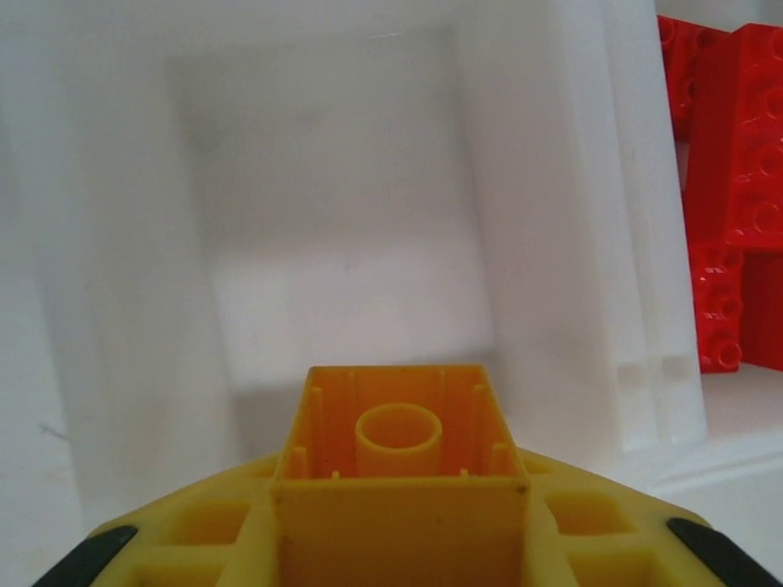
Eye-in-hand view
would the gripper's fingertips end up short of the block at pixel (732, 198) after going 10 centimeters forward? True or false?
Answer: False.
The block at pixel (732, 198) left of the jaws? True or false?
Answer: False.
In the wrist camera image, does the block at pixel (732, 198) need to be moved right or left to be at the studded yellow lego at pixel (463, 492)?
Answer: left
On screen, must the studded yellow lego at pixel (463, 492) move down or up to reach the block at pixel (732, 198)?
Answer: up
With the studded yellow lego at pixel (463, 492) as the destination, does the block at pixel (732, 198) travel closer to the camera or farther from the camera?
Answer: closer
